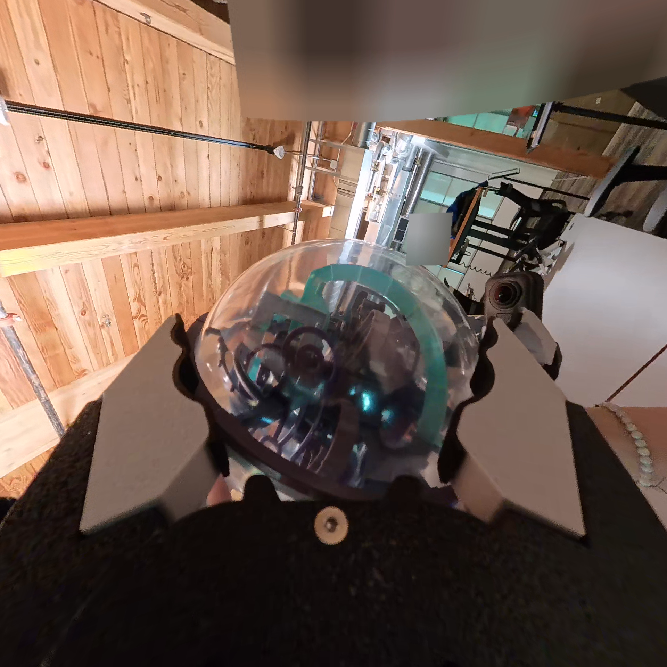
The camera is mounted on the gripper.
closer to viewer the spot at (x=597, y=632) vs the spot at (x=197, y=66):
spot at (x=597, y=632)
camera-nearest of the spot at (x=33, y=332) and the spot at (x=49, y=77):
spot at (x=49, y=77)
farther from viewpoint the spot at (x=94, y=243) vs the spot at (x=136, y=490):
spot at (x=94, y=243)
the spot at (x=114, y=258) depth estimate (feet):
7.1
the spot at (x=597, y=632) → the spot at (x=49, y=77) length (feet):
8.5
